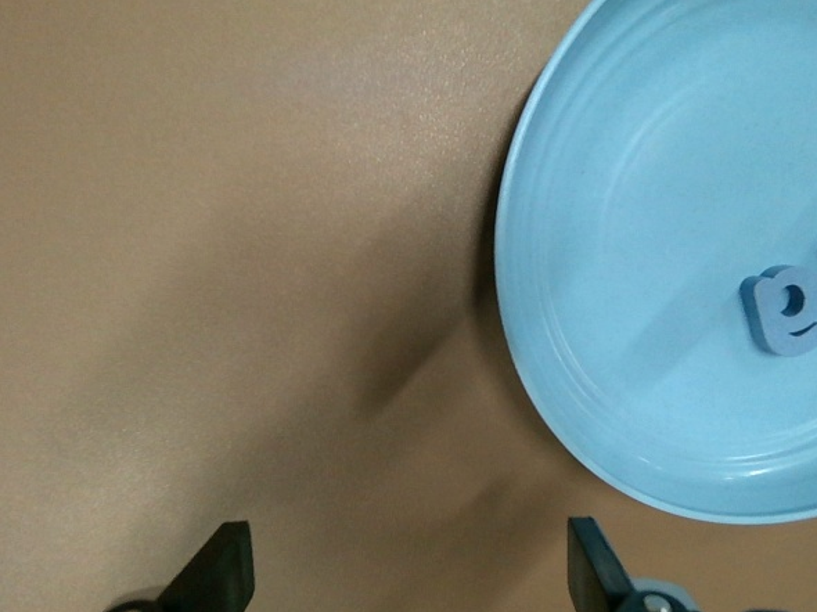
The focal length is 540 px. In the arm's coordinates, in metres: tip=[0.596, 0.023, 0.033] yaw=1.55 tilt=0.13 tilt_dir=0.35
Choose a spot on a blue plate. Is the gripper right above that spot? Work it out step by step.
Blue plate: at (554, 371)
Going straight down, the gripper lands at: (411, 467)
Gap right in the image ≈ 0.050 m
Gap up in the image ≈ 0.041 m
Image right, in the arm's axes = (cos(yaw), sin(yaw)) = (cos(1.55), sin(1.55)) = (0.021, 1.000)
Image up, in the arm's axes = (-sin(yaw), cos(yaw)) = (-1.000, 0.021)
Move = gap right × image right + gap up × image up = 0.050 × (0.021, 1.000) + 0.041 × (-1.000, 0.021) = (-0.040, 0.051) m
Target = tip + move = (0.596, 0.023) + (-0.040, 0.051) = (0.556, 0.074) m
Distance to move = √((-0.040)² + 0.051²) = 0.065 m
Lined up (within 0.02 m)? 0.065 ≥ 0.02, so no
